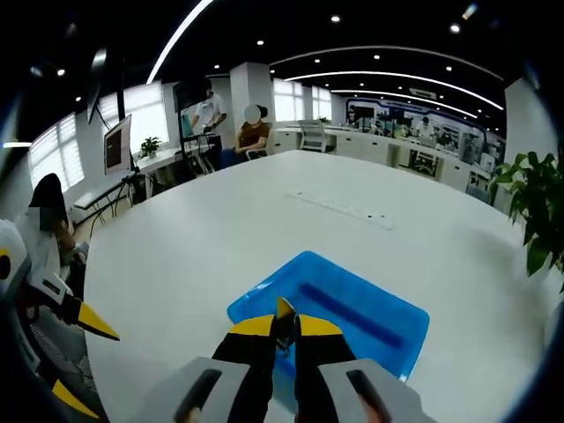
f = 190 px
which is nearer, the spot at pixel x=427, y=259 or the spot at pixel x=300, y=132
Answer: the spot at pixel x=427, y=259
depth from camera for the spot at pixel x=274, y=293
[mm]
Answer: 198 millimeters
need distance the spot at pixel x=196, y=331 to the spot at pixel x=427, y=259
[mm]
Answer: 376 millimeters
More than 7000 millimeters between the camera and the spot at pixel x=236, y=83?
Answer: no
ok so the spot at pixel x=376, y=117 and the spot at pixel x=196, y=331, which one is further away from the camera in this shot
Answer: the spot at pixel x=376, y=117
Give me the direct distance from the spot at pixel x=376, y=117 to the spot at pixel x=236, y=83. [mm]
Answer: 3624 millimeters
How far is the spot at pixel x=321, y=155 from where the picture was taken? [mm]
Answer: 928 millimeters
